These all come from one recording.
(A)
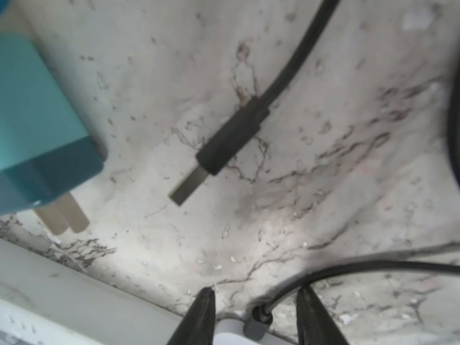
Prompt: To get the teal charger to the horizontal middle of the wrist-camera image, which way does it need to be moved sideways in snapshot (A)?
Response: right

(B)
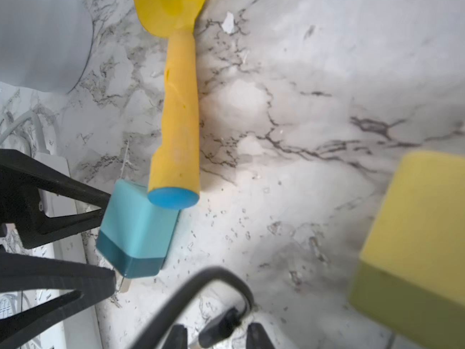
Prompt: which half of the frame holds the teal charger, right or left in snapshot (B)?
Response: left

